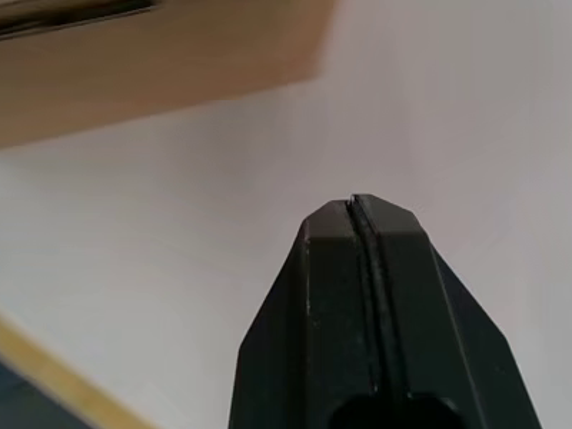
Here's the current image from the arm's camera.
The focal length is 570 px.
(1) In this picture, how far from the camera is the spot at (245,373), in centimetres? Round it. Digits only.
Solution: 6
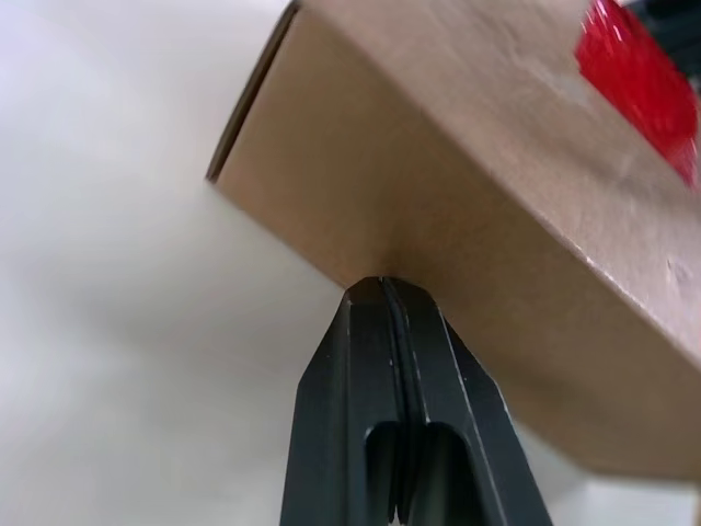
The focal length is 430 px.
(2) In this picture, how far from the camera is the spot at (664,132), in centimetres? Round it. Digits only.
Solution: 11
